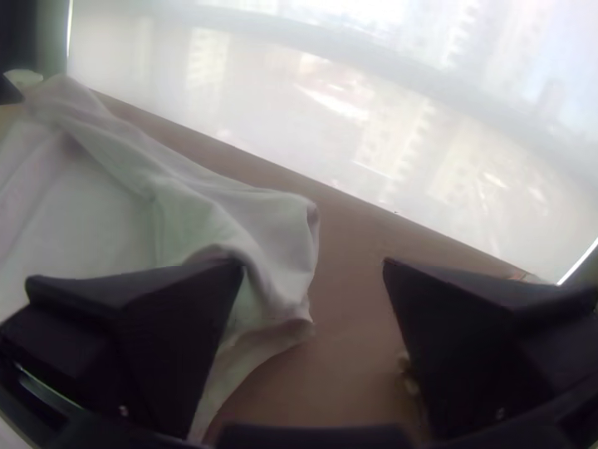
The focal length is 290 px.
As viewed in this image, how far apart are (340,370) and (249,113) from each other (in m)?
0.575

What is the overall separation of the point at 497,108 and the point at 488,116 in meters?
0.024

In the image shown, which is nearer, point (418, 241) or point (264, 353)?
point (264, 353)

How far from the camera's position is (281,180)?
385 millimetres

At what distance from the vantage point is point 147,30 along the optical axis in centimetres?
57.9

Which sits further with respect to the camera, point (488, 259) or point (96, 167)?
point (488, 259)

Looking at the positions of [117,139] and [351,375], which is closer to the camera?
[351,375]

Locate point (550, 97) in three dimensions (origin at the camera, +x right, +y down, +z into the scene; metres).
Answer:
(0.471, -0.221, 0.337)

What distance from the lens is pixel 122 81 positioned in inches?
28.42

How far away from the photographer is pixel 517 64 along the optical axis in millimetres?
337

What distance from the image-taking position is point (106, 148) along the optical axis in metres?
0.299

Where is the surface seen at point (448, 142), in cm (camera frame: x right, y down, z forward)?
(29.2, -15.5, 48.9)

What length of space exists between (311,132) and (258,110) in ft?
0.443

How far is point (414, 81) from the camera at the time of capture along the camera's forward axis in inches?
17.59

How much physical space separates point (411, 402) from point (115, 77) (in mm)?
1095

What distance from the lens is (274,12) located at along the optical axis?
46.0 centimetres

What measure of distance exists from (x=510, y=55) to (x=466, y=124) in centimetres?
16.7

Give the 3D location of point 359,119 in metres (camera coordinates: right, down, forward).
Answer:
(0.120, -0.209, 0.536)

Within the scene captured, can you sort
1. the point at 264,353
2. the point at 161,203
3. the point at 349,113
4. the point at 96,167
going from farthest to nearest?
1. the point at 349,113
2. the point at 96,167
3. the point at 161,203
4. the point at 264,353

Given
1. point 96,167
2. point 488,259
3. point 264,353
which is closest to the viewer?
point 264,353

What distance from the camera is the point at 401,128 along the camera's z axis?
1.679 feet

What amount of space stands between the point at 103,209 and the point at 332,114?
458 millimetres

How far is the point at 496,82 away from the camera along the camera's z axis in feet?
1.239
